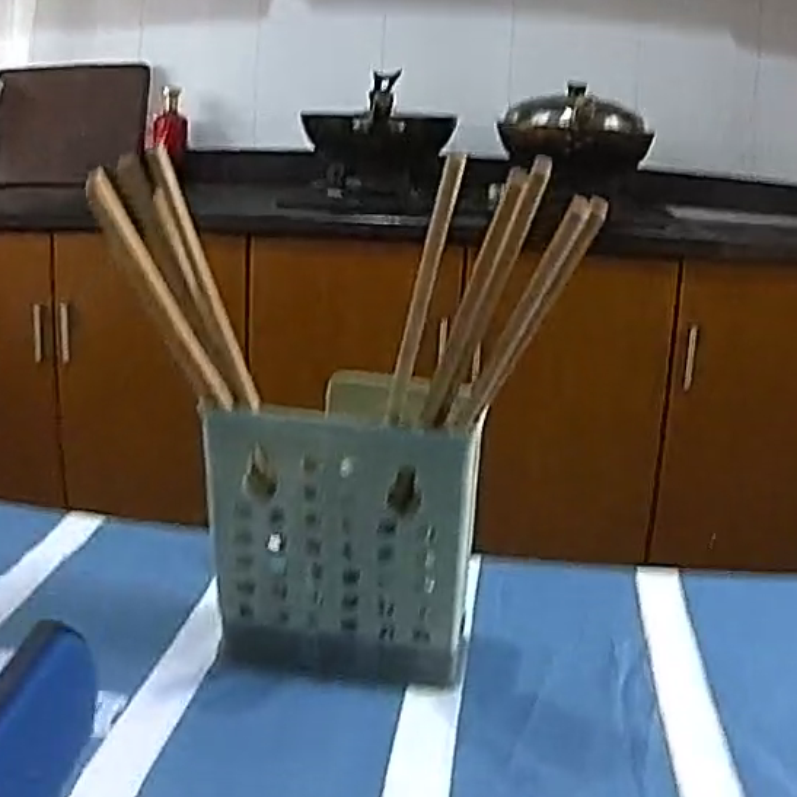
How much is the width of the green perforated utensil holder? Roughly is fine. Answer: 13 centimetres.
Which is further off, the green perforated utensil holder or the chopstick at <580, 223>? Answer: The green perforated utensil holder.
